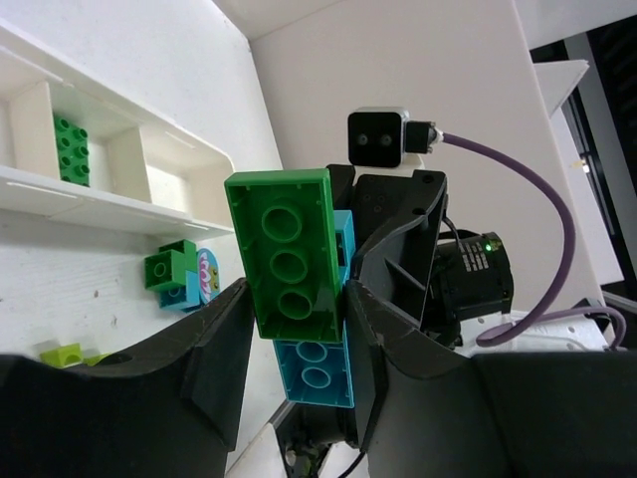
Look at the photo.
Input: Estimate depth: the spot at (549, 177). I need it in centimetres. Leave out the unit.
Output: 76.6
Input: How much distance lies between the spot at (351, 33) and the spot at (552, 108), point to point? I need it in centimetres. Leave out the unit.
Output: 107.3
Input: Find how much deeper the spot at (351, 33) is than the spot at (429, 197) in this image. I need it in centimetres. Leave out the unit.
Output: 62.1
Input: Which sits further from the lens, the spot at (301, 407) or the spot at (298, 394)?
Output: spot at (301, 407)
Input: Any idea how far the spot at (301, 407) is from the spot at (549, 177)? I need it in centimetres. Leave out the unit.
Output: 64.1
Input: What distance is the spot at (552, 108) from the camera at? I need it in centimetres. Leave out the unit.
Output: 151.2
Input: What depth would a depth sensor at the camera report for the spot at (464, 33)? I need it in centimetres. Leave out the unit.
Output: 79.4
